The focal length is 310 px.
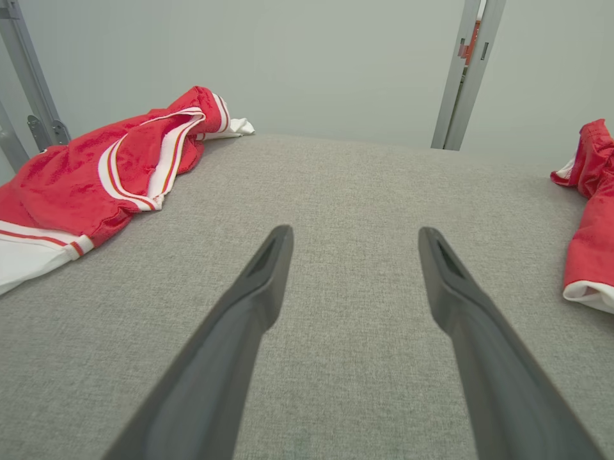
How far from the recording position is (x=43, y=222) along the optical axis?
0.283 m

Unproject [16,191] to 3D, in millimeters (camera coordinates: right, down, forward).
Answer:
(-259, -35, 298)

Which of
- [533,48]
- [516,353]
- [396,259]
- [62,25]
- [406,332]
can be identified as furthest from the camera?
[62,25]

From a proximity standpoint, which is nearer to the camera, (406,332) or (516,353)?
(516,353)

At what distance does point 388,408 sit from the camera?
0.172 m

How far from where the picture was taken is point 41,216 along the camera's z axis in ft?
0.931

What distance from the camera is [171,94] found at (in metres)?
0.778

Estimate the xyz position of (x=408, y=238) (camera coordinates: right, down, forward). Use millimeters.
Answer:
(90, 8, 269)

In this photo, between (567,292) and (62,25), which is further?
(62,25)

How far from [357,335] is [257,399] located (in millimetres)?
70

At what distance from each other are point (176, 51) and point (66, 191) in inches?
21.96

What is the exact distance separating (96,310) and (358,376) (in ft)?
0.588

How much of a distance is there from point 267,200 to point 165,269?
11.3 cm

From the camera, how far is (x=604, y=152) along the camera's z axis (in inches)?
10.80

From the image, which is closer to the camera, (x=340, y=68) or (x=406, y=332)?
(x=406, y=332)

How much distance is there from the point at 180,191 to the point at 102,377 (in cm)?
19.5

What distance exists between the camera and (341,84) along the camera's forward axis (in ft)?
2.294

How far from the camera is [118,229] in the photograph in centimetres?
28.2

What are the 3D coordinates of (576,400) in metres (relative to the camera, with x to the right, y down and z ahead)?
(0.161, 0.104, 0.166)

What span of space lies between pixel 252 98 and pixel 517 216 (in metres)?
0.648

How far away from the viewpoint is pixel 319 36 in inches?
25.59

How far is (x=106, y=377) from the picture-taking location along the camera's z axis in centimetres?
19.1

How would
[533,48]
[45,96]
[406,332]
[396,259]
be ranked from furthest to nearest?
1. [45,96]
2. [533,48]
3. [396,259]
4. [406,332]
